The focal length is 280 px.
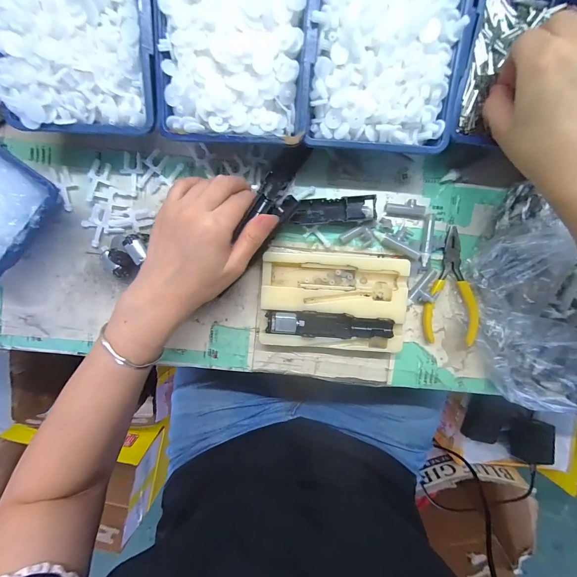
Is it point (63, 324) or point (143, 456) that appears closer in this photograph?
point (63, 324)

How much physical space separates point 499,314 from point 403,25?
25.2cm

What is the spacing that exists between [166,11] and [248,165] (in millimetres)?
119

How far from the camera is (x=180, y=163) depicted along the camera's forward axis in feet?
0.90

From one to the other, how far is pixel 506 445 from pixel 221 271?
706 millimetres

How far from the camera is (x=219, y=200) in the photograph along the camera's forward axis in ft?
0.73

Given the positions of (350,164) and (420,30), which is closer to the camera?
(420,30)

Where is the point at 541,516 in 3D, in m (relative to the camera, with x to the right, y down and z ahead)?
(0.526, 0.475, 0.592)

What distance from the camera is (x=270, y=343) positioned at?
0.28 metres

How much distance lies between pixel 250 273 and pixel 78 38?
0.729ft

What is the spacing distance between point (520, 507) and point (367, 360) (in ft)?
2.26

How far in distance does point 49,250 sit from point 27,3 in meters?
0.19

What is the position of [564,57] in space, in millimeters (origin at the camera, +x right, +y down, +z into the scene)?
(165, -138, 170)

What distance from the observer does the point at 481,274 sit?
27.2 centimetres

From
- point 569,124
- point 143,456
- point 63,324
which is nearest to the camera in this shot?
point 569,124

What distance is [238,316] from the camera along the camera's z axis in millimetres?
292

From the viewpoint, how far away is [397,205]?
27.5 centimetres

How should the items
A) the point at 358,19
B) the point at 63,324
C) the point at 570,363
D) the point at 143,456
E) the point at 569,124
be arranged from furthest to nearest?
the point at 143,456 → the point at 63,324 → the point at 570,363 → the point at 358,19 → the point at 569,124

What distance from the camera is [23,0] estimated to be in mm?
201

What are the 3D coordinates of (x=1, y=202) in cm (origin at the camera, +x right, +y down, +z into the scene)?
(-25.2, -7.5, 25.0)

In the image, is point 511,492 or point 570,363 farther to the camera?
point 511,492

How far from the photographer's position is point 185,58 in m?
0.21

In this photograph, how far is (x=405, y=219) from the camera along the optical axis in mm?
281
